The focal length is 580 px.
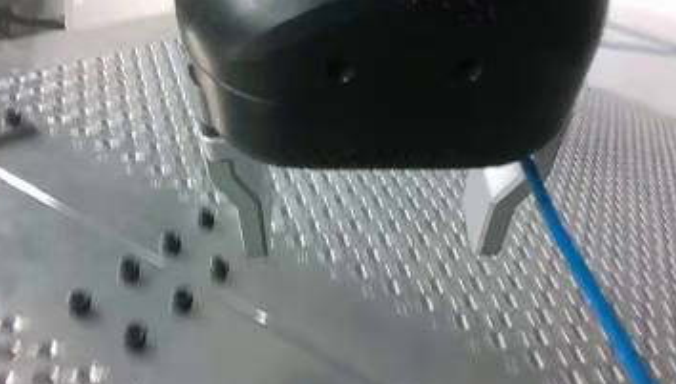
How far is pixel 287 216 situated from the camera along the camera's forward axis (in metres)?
0.350

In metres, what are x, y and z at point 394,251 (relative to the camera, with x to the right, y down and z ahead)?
(0.034, 0.036, 0.348)

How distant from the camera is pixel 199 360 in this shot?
238 mm

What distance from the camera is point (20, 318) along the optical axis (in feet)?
0.764

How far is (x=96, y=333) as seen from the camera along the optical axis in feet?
0.776

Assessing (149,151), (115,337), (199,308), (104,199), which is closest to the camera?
(115,337)

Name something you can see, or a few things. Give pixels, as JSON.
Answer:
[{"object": "cable", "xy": [585, 281]}]

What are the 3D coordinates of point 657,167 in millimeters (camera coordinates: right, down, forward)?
(333, -26, 614)

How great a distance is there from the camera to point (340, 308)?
11.43 inches

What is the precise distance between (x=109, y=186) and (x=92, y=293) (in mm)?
91

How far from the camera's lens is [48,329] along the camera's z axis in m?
0.232

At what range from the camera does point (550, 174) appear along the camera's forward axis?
0.520m

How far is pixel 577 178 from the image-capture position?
528mm

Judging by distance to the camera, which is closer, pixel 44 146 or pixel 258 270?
pixel 258 270

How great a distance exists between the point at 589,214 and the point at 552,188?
39 mm

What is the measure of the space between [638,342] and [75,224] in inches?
12.41

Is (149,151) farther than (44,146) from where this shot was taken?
Yes

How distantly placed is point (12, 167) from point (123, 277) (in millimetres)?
110
